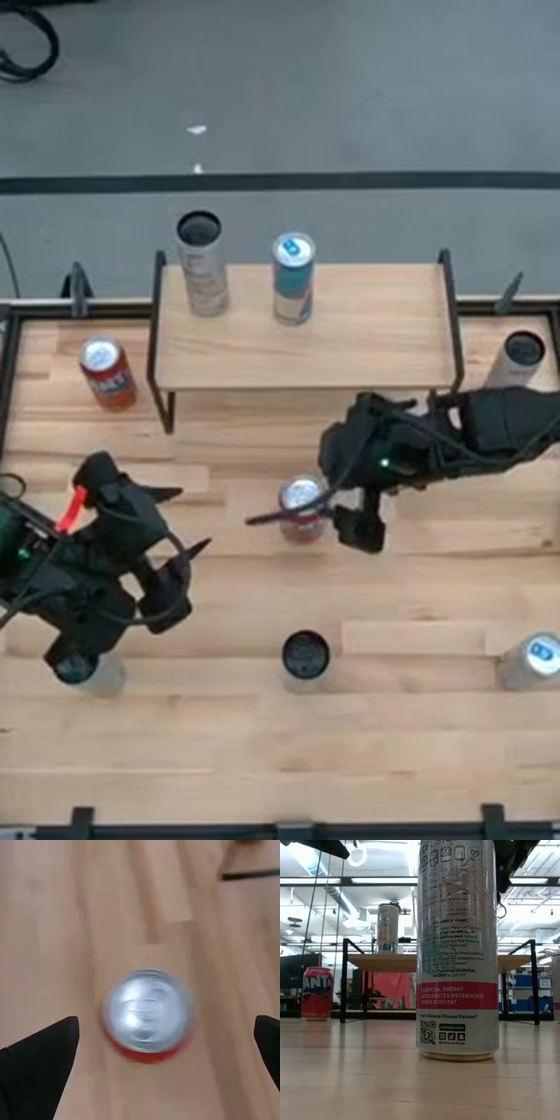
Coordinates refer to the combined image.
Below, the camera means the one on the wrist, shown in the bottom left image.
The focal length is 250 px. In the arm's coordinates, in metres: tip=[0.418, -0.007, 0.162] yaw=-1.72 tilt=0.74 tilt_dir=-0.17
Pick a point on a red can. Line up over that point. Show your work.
Red can: at (148, 1016)
Going straight down, the gripper lands at: (161, 1042)
Gap right in the picture ~ -0.008 m
Gap up in the picture ~ 0.015 m
Picture right, in the arm's axes = (cos(yaw), sin(yaw)) = (cos(-1.72), sin(-1.72)) = (-0.149, -0.989)
Picture up, in the arm's axes = (-sin(yaw), cos(yaw)) = (0.989, -0.149)
Move = gap right * picture right + gap up * picture up = -0.008 * (-0.149, -0.989) + 0.015 * (0.989, -0.149) = (0.016, 0.006) m
Target = tip + move = (0.418, -0.007) + (0.016, 0.006) = (0.434, -0.001) m
Length of the move = sqrt(0.016**2 + 0.006**2) = 0.017 m
Lined up already (within 0.02 m)? 0.017 < 0.02, so yes
